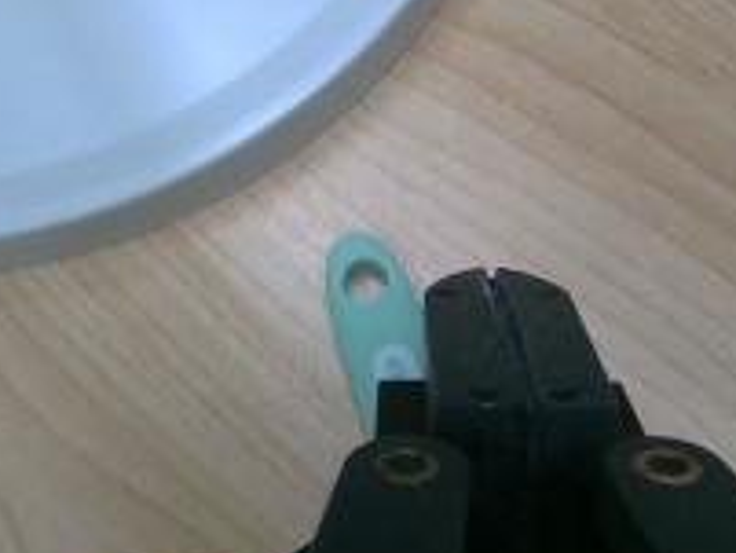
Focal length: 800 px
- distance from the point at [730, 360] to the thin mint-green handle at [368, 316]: 61mm
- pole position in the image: can't see any pole
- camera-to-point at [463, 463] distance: 71mm
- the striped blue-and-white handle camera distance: no striped blue-and-white handle visible
